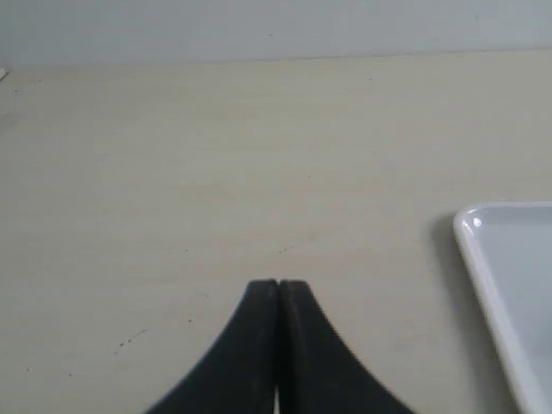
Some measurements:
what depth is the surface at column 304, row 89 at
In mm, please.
Looks like 589 mm.
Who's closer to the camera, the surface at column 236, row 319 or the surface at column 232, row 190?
That's the surface at column 236, row 319.
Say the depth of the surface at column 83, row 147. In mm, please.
Somewhere near 507 mm.
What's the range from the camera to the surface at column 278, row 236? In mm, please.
393 mm.
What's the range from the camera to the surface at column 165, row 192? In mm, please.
About 443 mm.
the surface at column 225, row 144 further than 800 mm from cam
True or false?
false
